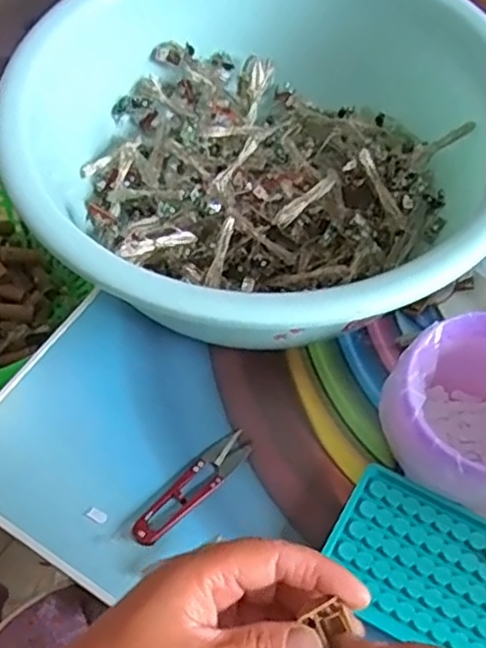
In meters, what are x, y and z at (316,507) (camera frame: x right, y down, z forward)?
(0.050, 0.124, 0.448)

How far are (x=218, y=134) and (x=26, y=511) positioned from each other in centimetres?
33.9

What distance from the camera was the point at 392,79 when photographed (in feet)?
1.91

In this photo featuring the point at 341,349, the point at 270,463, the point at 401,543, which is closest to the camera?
the point at 401,543

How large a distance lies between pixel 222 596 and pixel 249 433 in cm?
19.6

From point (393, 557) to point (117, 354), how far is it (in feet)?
0.82

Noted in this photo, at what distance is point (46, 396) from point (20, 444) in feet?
0.13

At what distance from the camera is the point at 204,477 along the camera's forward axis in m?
0.46

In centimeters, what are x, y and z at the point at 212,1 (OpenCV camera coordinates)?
(-2.5, -26.5, 58.0)

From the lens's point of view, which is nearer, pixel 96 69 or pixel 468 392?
pixel 468 392

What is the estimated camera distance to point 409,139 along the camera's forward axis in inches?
23.05

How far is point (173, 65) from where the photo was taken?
0.60 meters

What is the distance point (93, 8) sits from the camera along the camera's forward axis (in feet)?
1.76

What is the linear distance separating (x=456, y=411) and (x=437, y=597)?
0.14 metres

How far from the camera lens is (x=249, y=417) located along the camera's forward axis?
1.599 ft

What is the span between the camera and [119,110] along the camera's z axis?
589 mm

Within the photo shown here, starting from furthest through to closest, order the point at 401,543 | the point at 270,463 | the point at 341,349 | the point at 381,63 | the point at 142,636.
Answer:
1. the point at 381,63
2. the point at 341,349
3. the point at 270,463
4. the point at 401,543
5. the point at 142,636

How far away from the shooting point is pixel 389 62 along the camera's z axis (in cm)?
57.7

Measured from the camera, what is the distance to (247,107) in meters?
0.60

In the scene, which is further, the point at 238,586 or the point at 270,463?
the point at 270,463

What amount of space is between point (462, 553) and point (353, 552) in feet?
0.22

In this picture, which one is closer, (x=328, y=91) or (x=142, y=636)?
(x=142, y=636)

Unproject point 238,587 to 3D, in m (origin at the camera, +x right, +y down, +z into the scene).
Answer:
(-0.002, 0.116, 0.289)
